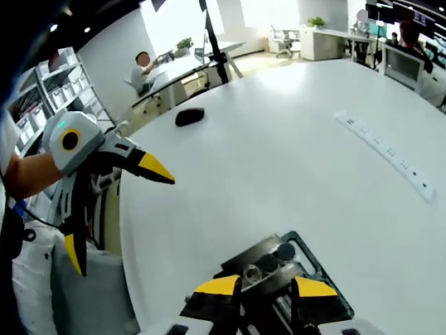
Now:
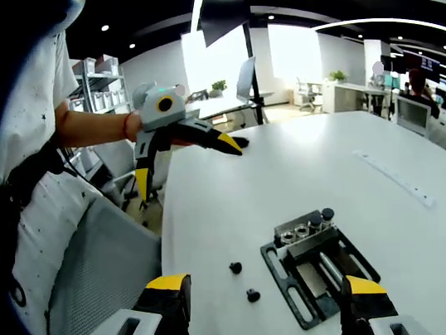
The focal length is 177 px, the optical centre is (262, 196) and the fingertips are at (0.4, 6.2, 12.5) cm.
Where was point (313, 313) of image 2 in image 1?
out of view
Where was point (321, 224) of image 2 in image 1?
[280, 263]
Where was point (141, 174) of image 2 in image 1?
[68, 242]
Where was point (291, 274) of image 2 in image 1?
[250, 315]
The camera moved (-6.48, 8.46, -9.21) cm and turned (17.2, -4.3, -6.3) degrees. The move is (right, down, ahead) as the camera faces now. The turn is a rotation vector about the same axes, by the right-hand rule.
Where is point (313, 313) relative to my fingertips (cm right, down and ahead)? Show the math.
Same point in image 1: out of view, so can't triangulate
Estimated depth: about 18.4 cm
Right of the camera: about 6.6 cm
Down from the camera: about 15.2 cm
Offset = (right, down, depth) - fingertips = (6.6, 15.2, 18.4) - (0.4, 6.2, 12.5) = (6.2, 9.0, 5.9) cm
If I closed now, would that point be between the fingertips? no
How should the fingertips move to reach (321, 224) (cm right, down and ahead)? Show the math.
Same point in image 1: (280, 263)
Lens distortion: small
Without the rotation = (280, 263) rotated by (-17.2, 4.3, 6.3) degrees = (286, 338)
Parallax in y = 338 - 224 = 114 px
Pixels from centre = 338 - 196 = 142 px
Depth = (focal length * move down - pixels from centre * move ahead) / parallax = (177 * 8.46 - 142 * (-9.21)) / 114 = (1497.42 - (-1307.82)) / 114 = 2805.24 / 114 = 24.6 cm
Right of the camera: about 8.6 cm
Down from the camera: about 4.1 cm
Offset = (right, down, depth) - fingertips = (8.6, 4.1, 24.6) - (0.4, 6.2, 12.5) = (8.2, -2.1, 12.1) cm
If I closed now, would that point be between the fingertips? no
